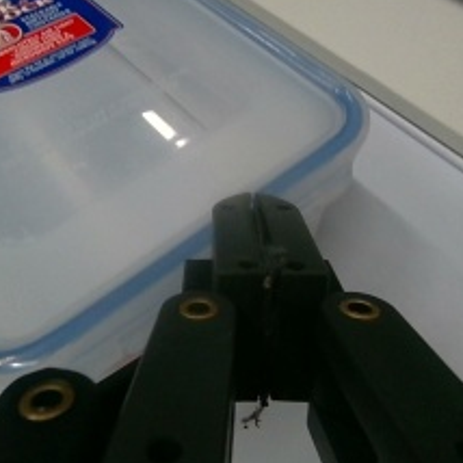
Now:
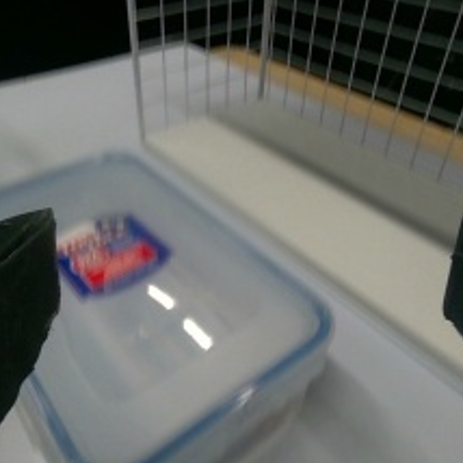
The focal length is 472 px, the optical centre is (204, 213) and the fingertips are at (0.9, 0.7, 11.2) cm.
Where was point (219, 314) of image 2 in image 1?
[190, 106]
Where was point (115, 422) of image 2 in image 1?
[18, 266]
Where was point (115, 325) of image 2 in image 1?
[28, 125]
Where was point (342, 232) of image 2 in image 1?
[376, 17]
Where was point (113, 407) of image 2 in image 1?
[21, 244]
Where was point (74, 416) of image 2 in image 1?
out of view
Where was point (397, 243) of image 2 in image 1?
[452, 29]
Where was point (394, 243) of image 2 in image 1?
[449, 29]
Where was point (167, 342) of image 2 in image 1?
[113, 145]
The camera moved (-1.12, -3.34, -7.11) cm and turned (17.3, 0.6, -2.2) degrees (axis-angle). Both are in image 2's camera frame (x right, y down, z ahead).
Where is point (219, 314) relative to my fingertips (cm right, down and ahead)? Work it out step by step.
In image 1: (190, 106)
Lens distortion: small
Without the rotation = (190, 106) rotated by (-17.3, -0.6, 2.2) degrees = (187, 250)
Parallax in y = 250 - 314 = -64 px
Pixels from centre = 250 - 213 = 37 px
Depth = (focal length * move down - pixels from centre * move ahead) / parallax = (472 * (-3.34) - 37 * (-7.11)) / (-64) = (-1576.48 - (-263.07)) / (-64) = -1313.41 / (-64) = 20.5 cm
Right of the camera = (x - centre x) * depth / focal length = (219 - 204) * 20.5 / 472 = 0.7 cm
Down from the camera = (y - centre y) * depth / focal length = (314 - 213) * 20.5 / 472 = 4.4 cm
Offset = (right, down, depth) - fingertips = (0.7, 4.4, 20.5) - (0.9, 0.7, 11.2) = (-0.2, 3.7, 9.3) cm
Is that point where the fingertips would close? no
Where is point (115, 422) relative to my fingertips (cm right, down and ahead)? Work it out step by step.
In image 1: (18, 266)
Lens distortion: small
Without the rotation = (18, 266) rotated by (-17.3, -0.6, 2.2) degrees = (-8, 413)
Parallax in x = -8 - 115 = -123 px
Pixels from centre = -8 - 204 = -212 px
Depth = (focal length * move right - pixels from centre * move ahead) / parallax = (472 * (-1.12) - (-212) * (-7.11)) / (-123) = (-528.64 - 1507.32) / (-123) = -2035.96 / (-123) = 16.6 cm
Right of the camera = (x - centre x) * depth / focal length = (115 - 204) * 16.6 / 472 = -3.1 cm
Down from the camera = (y - centre y) * depth / focal length = (422 - 213) * 16.6 / 472 = 7.4 cm
Offset = (right, down, depth) - fingertips = (-3.1, 7.4, 16.6) - (0.9, 0.7, 11.2) = (-4.0, 6.7, 5.4) cm
Is that point where the fingertips would close? no
